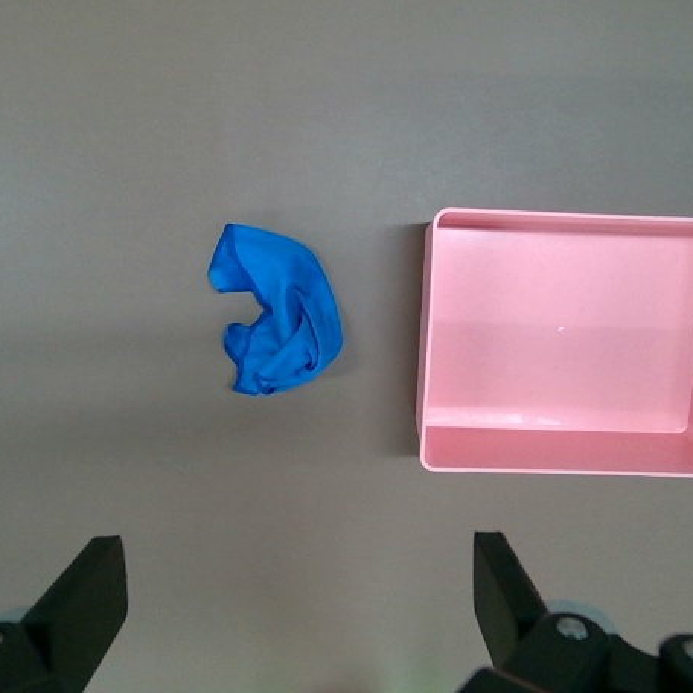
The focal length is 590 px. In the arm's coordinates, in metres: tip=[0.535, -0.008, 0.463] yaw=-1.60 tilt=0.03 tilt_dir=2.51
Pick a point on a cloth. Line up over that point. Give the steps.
Cloth: pixel (279, 351)
Going straight down, the gripper lands at: (331, 326)
Offset right in the image ≈ -0.052 m
Offset up in the image ≈ -0.023 m
Image right, in the arm's axes = (cos(yaw), sin(yaw)) = (cos(-1.60), sin(-1.60)) = (-0.029, -1.000)
Image up, in the arm's axes = (-sin(yaw), cos(yaw)) = (1.000, -0.029)
Move = offset right × image right + offset up × image up = -0.052 × (-0.029, -1.000) + (-0.023) × (1.000, -0.029) = (-0.021, 0.053) m
New position = tip + move = (0.535, -0.008) + (-0.021, 0.053) = (0.514, 0.045) m
Distance to move = √((-0.021)² + 0.053²) = 0.057 m
Lined up before the move (within 0.02 m)? 0.057 ≥ 0.02, so no
